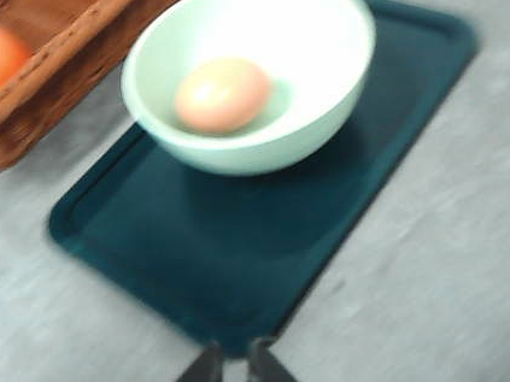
From the image, the width of the egg is estimated at 5.3 centimeters.
The scene depth at the egg is 30.8 centimeters.
